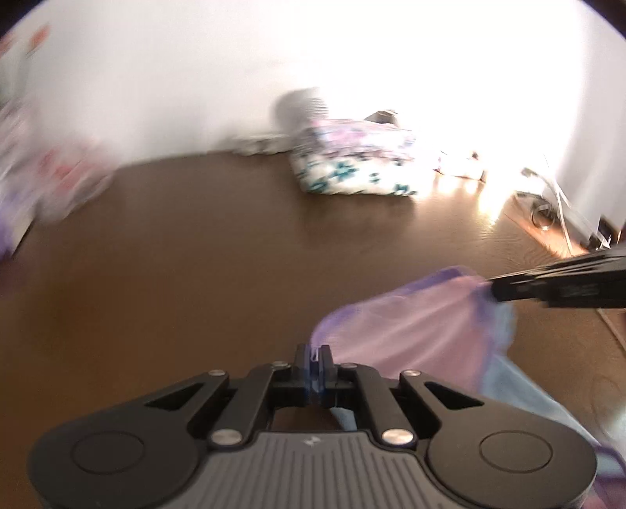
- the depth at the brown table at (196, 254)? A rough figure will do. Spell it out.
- twenty-seven centimetres
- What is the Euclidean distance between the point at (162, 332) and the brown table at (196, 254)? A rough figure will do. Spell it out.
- ten centimetres
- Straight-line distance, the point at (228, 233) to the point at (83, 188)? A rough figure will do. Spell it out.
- thirty-one centimetres
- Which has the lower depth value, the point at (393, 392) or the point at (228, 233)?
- the point at (393, 392)
